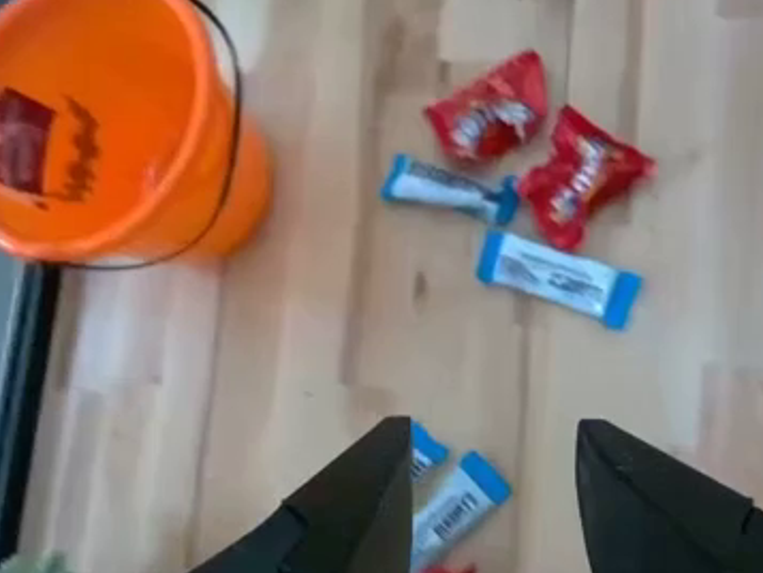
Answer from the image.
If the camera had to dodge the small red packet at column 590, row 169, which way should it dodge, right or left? left
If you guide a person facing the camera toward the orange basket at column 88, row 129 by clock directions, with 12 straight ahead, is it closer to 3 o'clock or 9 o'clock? 3 o'clock
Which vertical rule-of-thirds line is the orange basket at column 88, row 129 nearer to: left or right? left
